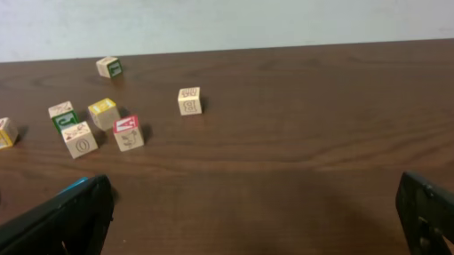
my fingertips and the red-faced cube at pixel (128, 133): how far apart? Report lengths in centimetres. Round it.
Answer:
30 cm
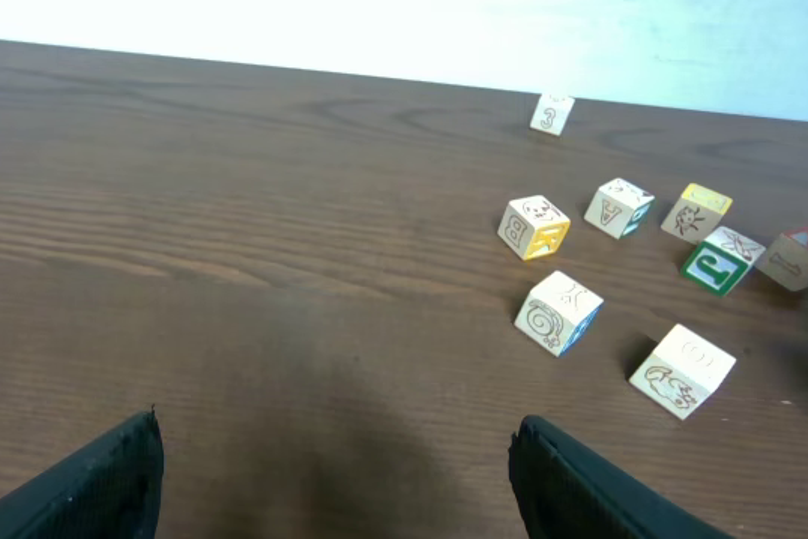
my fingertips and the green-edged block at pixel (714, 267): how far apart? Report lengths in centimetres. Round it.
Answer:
33 cm
